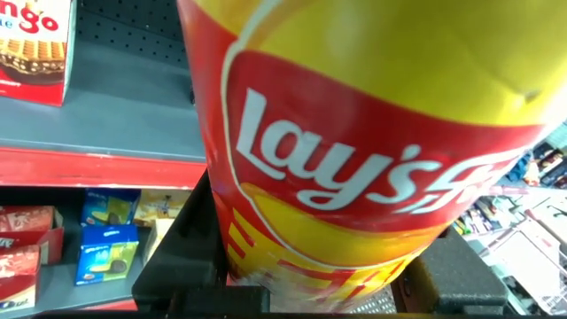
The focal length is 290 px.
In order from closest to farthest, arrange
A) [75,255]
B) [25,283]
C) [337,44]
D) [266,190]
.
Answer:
[337,44]
[266,190]
[25,283]
[75,255]

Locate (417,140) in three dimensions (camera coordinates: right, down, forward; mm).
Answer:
(20, -3, 42)

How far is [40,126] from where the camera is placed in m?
0.32

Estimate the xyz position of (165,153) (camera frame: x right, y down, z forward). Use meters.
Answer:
(-0.151, -0.006, 0.377)

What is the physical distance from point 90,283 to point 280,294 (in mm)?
651

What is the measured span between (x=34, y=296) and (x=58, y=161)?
351 mm

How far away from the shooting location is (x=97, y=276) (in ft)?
1.86

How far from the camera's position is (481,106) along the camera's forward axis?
0.04 metres

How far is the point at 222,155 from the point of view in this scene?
0.187 feet

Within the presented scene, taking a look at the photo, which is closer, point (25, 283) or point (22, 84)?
point (22, 84)

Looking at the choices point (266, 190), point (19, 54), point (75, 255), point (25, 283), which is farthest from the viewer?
point (75, 255)

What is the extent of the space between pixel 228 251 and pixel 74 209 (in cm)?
72.5

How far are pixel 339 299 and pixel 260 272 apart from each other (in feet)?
0.08

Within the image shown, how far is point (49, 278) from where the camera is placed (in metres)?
0.55

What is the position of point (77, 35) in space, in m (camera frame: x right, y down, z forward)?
(-0.341, -0.204, 0.484)

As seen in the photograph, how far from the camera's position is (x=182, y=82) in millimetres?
532

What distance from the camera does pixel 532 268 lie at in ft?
4.50

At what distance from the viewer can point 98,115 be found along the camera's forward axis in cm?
37.3

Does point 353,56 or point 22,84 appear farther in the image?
point 22,84

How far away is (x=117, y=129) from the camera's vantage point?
0.37 meters

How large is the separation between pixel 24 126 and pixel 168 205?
0.40 meters

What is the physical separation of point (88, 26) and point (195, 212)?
543 mm

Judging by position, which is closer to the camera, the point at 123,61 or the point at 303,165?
the point at 303,165
